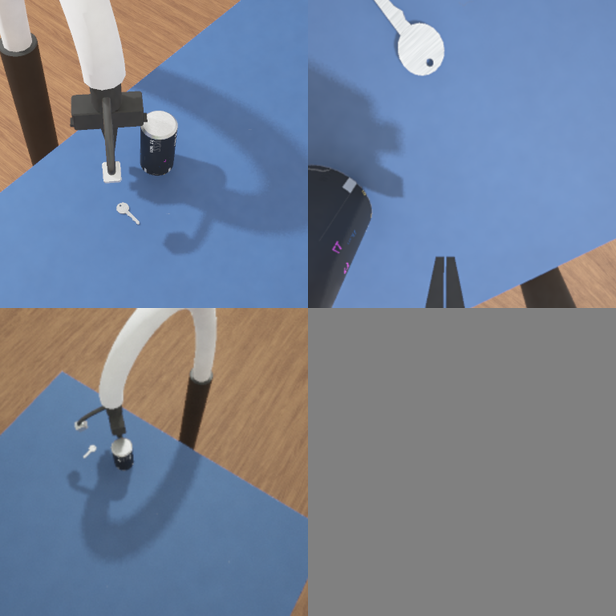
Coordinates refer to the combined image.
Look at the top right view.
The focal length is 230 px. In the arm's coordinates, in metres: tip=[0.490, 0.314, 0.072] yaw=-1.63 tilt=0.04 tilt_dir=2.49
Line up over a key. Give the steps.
Key: pixel (412, 36)
Going straight down, the gripper lands at: (447, 208)
Offset right in the image ≈ -0.017 m
Offset up in the image ≈ 0.108 m
Image right, in the arm's axes = (cos(yaw), sin(yaw)) = (cos(-1.63), sin(-1.63)) = (-0.059, -0.998)
Image up, in the arm's axes = (-sin(yaw), cos(yaw)) = (0.998, -0.059)
Move = offset right * image right + offset up * image up = -0.017 * (-0.059, -0.998) + 0.108 * (0.998, -0.059) = (0.109, 0.011) m
New position = tip + move = (0.490, 0.314) + (0.109, 0.011) = (0.599, 0.325) m
Length of the move = sqrt(0.109^2 + 0.011^2) = 0.110 m
Lined up before moving (within 0.02 m)? 0.110 >= 0.02, so no
